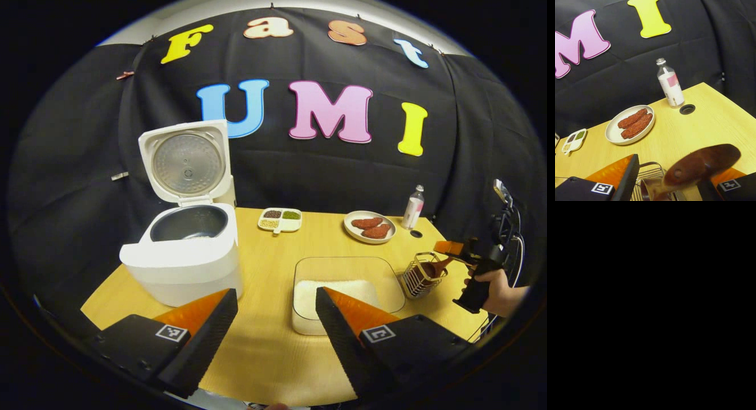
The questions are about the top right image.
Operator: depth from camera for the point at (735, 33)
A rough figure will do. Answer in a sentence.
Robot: The point at (735, 33) sits about 459 millimetres away.
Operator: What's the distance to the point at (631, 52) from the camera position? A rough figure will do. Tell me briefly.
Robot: Estimated at 563 millimetres.
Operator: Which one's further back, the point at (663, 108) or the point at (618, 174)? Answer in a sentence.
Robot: The point at (663, 108) is the farther one.
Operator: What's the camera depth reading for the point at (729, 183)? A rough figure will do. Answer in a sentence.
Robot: I'd estimate 56 millimetres.
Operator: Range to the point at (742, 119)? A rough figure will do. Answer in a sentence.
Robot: That's 252 millimetres.
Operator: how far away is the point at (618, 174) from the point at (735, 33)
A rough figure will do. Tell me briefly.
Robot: Estimated: 759 millimetres.
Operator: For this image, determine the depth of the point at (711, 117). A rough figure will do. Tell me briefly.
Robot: Depth: 317 millimetres.
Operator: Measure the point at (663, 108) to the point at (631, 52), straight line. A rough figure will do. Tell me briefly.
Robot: Close to 353 millimetres.
